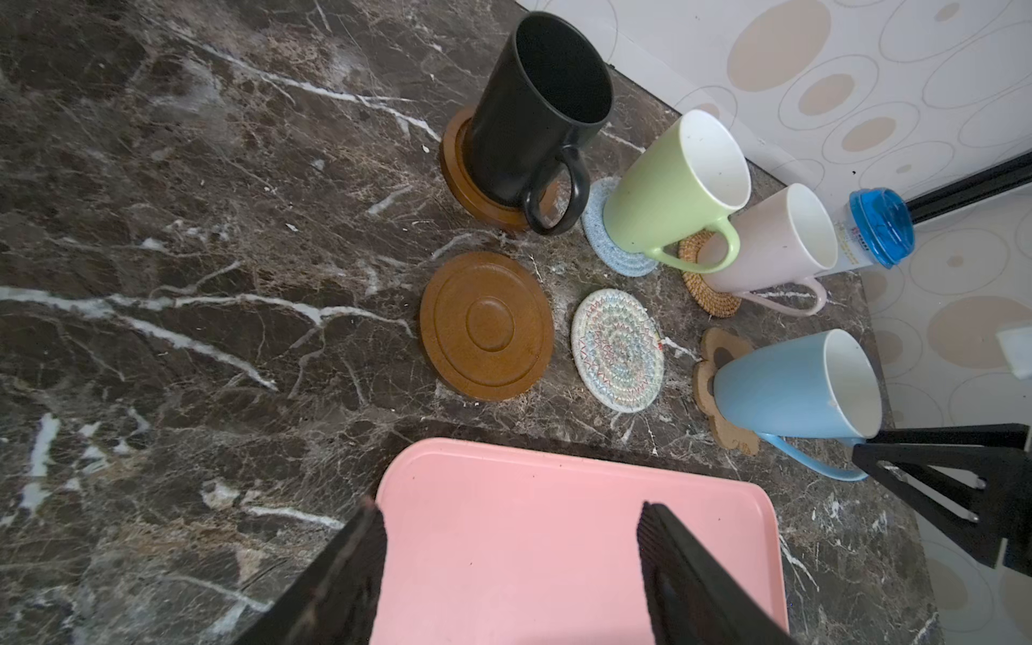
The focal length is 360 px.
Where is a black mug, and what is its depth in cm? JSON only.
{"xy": [542, 104], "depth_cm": 22.0}
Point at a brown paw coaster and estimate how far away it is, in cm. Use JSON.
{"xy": [722, 345], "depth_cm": 40.0}
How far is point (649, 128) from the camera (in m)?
0.45
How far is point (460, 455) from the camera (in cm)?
24.4
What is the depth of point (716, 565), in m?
0.07
